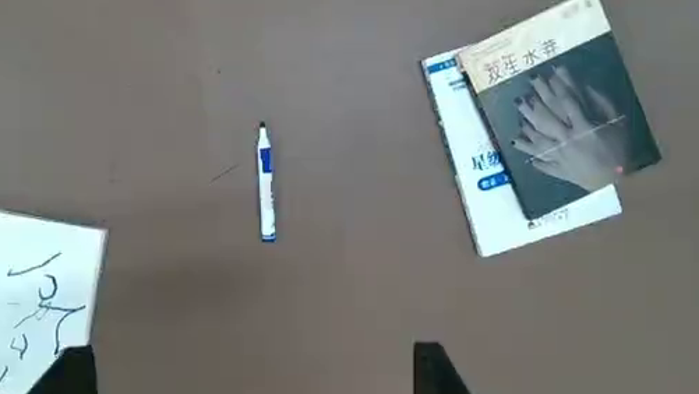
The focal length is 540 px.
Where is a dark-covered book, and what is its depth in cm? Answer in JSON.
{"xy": [558, 102], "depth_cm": 60.0}
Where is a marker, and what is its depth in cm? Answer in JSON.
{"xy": [264, 147], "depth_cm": 61.1}
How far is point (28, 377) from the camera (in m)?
0.618
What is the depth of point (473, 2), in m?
0.617
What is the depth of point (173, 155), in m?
0.618
